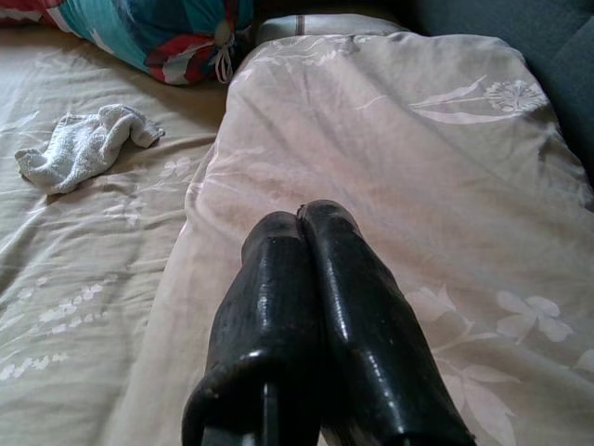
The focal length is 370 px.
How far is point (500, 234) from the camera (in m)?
0.27
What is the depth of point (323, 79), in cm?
43.9
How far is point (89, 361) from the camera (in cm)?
36.6
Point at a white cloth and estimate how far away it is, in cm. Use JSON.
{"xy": [85, 143], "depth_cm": 54.7}
